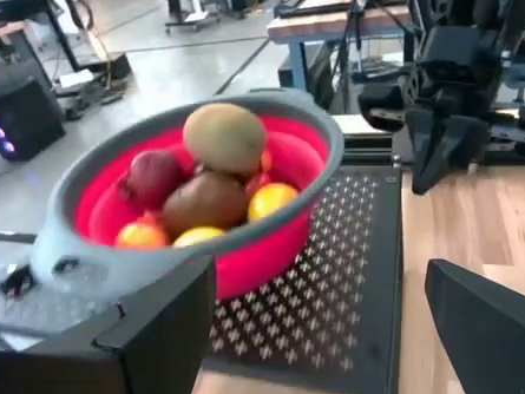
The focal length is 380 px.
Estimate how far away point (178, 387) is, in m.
0.08
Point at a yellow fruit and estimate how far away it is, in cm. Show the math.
Position in the image: (276, 195)
Edge pixels: (248, 211), (290, 186)
Size in pixels = sqrt((290 - 248)^2 + (211 - 186)^2) = 49 px
True size: about 3.7 cm
Distance = focal length * true size / size in pixels = 380 * 3.7 / 49 = 28.7 cm
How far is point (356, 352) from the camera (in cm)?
21.9
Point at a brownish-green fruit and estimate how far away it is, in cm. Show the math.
Position in the image: (223, 129)
Edge pixels: (184, 128), (263, 147)
Size in pixels = sqrt((263 - 184)^2 + (147 - 128)^2) = 81 px
True size: about 6.2 cm
Distance = focal length * true size / size in pixels = 380 * 6.2 / 81 = 29.1 cm
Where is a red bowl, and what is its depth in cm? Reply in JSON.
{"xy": [249, 266], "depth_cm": 23.3}
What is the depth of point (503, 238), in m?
0.45
